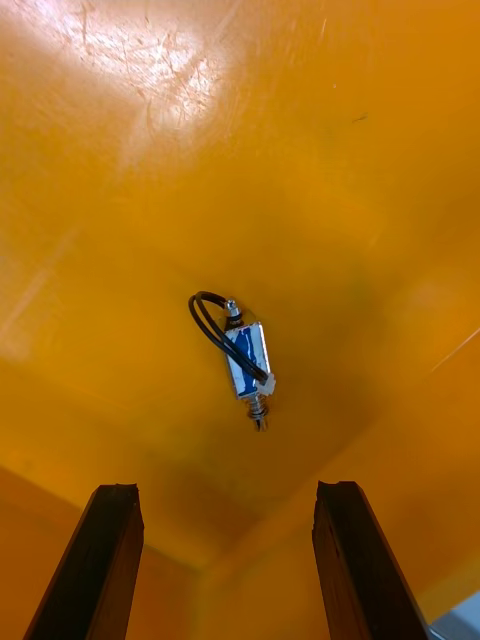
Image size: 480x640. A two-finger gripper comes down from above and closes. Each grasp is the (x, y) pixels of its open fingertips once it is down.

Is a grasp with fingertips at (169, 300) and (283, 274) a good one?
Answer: No

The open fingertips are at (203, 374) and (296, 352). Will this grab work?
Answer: Yes

